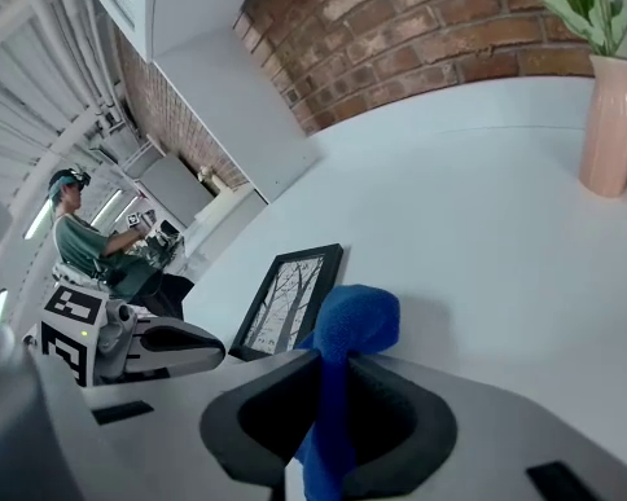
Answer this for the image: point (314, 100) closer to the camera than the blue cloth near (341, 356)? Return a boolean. false
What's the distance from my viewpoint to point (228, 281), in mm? 376 millimetres
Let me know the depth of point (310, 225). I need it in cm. 33.7 centimetres
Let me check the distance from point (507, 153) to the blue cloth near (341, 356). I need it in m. 0.329 metres
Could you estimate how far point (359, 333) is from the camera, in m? 0.103 metres
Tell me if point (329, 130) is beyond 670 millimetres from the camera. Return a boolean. false
